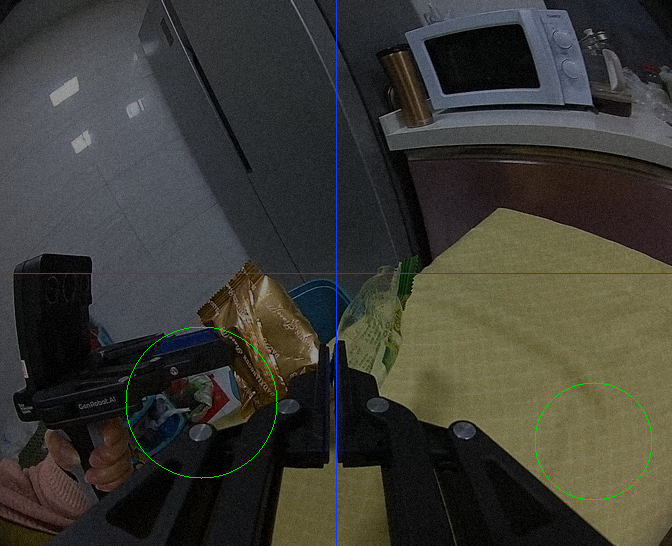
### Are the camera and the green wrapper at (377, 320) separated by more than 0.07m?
yes

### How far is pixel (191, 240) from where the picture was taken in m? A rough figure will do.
1.23

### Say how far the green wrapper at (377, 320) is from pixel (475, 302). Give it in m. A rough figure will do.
0.16

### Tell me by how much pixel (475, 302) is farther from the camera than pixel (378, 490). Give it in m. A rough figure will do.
0.09

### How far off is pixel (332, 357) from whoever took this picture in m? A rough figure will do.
0.11

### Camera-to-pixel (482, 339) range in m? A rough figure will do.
0.20

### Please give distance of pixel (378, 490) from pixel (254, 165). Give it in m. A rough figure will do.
0.92

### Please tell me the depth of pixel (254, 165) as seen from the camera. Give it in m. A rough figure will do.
0.85

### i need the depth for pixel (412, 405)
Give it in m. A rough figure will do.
0.18

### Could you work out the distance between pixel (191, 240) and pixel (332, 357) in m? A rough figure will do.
1.33

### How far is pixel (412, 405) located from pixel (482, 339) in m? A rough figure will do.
0.08

